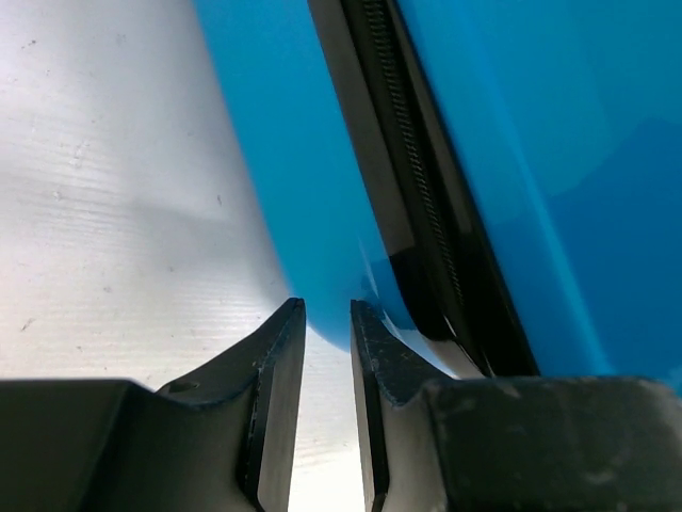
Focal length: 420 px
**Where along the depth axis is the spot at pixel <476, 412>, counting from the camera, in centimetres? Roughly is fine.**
3 centimetres

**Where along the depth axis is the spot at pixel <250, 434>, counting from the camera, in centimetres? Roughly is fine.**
7 centimetres

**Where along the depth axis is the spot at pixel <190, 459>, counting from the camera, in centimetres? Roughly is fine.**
5 centimetres

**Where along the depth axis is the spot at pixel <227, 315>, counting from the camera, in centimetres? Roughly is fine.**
20 centimetres

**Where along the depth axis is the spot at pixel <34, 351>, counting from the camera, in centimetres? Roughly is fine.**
15 centimetres

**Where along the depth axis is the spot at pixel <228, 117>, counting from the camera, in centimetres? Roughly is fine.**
21 centimetres

